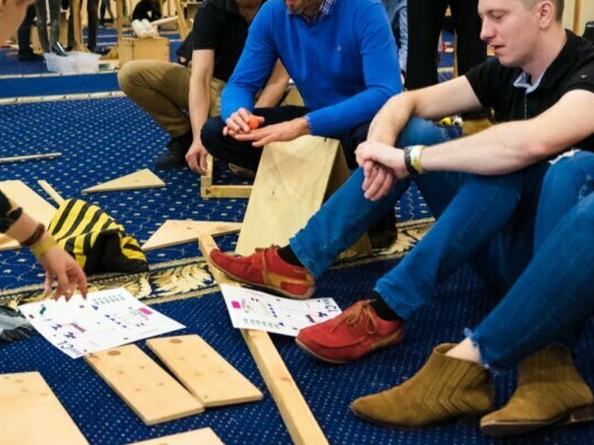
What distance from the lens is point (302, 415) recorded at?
1.88 m

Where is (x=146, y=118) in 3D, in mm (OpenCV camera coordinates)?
(-997, -688, 5631)

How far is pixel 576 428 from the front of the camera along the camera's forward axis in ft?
6.59

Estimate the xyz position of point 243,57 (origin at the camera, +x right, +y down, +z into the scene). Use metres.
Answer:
(-0.20, -0.63, 3.23)

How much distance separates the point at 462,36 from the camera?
14.7 ft

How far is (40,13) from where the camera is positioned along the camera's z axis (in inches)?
353

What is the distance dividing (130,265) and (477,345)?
1.34 metres

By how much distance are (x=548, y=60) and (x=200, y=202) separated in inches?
71.0

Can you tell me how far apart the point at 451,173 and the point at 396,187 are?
6.7 inches

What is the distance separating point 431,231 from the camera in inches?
85.8

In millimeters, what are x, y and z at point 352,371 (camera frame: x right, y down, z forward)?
(134, 371, 2216)

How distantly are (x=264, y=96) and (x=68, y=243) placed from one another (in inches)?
42.3

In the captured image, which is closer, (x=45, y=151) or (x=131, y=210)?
(x=131, y=210)

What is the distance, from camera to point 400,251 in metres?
3.11

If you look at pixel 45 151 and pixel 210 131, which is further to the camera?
pixel 45 151

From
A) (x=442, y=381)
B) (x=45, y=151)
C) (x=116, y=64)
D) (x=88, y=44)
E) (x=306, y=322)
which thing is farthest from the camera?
(x=88, y=44)

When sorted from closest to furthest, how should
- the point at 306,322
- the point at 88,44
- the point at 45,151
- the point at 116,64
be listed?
the point at 306,322 < the point at 45,151 < the point at 116,64 < the point at 88,44

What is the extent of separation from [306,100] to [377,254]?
0.63m

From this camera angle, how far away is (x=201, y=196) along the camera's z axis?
3.75 m

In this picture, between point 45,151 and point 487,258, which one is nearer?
point 487,258

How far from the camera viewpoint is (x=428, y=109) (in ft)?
8.44

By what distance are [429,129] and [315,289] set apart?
0.61 m

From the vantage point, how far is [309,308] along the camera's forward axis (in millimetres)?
2530
